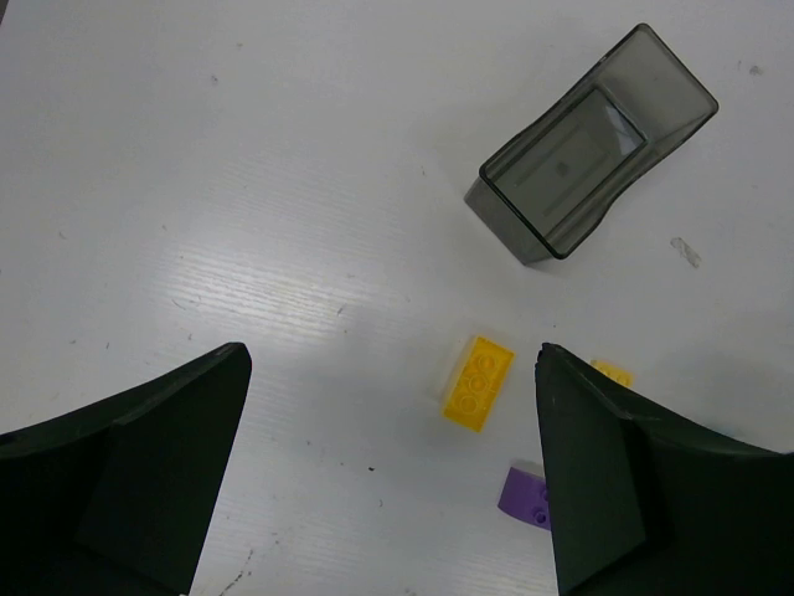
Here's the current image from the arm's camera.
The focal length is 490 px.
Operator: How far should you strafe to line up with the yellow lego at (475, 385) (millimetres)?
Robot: right by 61 mm
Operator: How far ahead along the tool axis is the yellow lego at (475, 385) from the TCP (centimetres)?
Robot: around 9.2 cm
